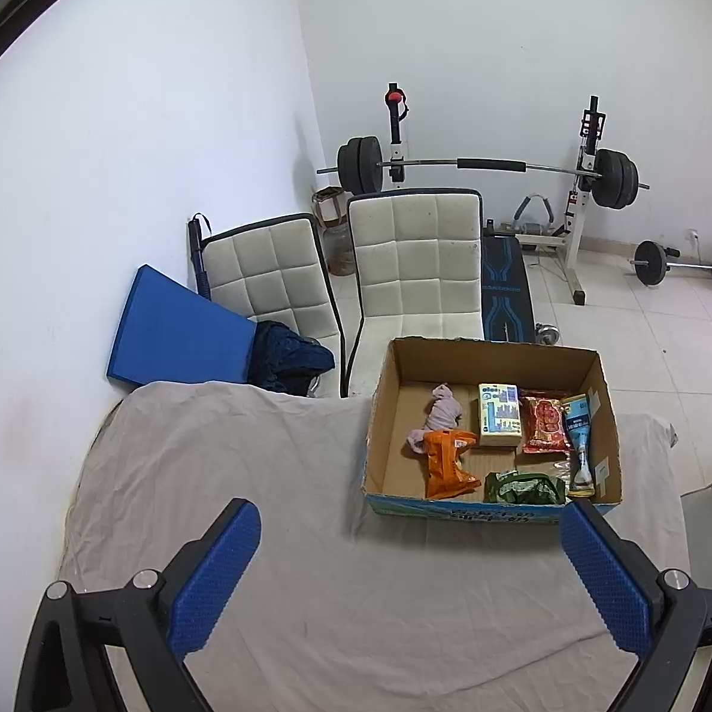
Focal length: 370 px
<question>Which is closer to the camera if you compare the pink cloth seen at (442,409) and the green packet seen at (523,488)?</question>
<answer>green packet</answer>
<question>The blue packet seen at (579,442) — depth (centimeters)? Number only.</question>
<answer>49.7</answer>
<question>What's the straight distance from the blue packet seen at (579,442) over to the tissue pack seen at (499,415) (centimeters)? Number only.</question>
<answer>13.0</answer>
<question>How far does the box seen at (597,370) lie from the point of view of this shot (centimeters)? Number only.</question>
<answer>50.0</answer>
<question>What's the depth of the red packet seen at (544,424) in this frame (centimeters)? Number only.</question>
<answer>52.2</answer>
